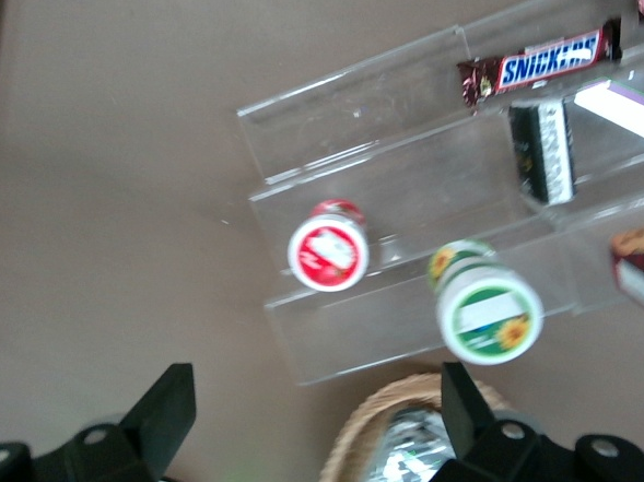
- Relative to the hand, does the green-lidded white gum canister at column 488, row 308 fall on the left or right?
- Right
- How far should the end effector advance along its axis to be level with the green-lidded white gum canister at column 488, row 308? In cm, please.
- 7.9 cm
